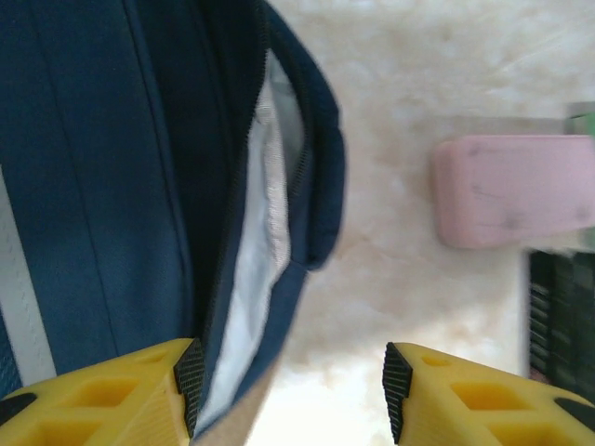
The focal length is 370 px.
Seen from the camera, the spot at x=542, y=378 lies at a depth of 34 cm.
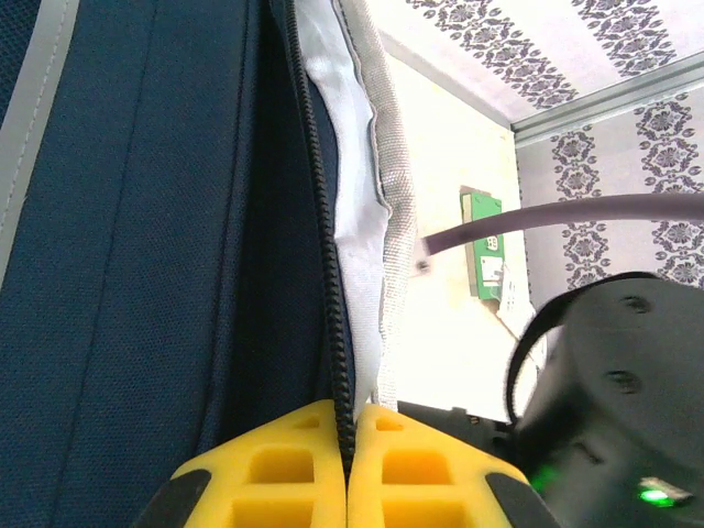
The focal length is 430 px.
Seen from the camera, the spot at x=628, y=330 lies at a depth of 11 cm.
